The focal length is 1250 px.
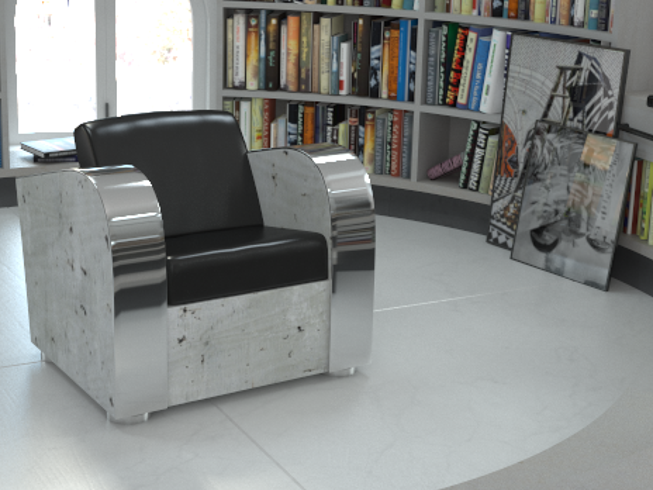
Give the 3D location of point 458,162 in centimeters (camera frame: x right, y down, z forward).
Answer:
(56, -35, 530)

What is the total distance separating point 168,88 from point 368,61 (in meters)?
27.0

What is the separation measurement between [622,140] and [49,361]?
2.16 meters

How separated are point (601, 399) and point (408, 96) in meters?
2.11

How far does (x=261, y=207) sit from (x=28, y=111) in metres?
27.4

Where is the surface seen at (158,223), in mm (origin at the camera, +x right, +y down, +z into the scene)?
(-436, -57, 3234)

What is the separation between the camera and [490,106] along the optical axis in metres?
5.11

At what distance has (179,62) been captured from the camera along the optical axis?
31.9 m

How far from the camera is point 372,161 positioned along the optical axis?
5.50m

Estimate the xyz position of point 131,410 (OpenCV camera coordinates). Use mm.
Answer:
(-513, 434, 3303)

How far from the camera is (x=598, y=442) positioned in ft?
9.55

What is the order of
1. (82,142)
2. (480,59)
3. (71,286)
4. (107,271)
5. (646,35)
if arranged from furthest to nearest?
(480,59)
(646,35)
(82,142)
(71,286)
(107,271)

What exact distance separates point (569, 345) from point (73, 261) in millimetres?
1608

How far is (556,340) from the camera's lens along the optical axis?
405cm

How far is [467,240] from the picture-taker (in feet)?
16.9

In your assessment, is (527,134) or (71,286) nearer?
(71,286)

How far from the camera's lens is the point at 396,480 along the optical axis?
3.08 metres

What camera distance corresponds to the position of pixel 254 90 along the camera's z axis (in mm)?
5526

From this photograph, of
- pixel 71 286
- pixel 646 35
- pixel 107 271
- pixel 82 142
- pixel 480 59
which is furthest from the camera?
pixel 480 59

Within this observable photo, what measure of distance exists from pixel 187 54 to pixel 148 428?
29.3 metres

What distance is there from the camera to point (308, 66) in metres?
5.46
